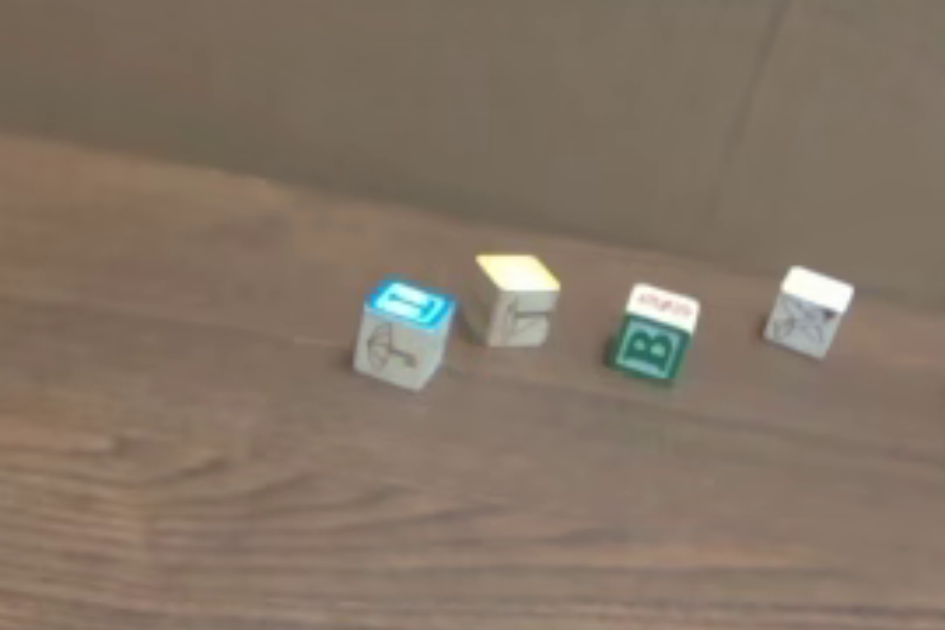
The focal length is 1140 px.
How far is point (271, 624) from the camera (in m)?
0.34
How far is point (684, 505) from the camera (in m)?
0.43
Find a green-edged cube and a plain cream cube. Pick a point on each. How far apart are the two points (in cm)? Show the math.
Green-edged cube: pixel (663, 313), depth ≈ 49.6 cm
Plain cream cube: pixel (817, 299), depth ≈ 54.2 cm
Offset across the image ≈ 8.6 cm
Depth offset = 54.2 − 49.6 = 4.6 cm
Total distance = √(offset across the image² + depth offset²) = √(8.6² + 4.6²) = 9.8 cm
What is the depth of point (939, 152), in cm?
59.8
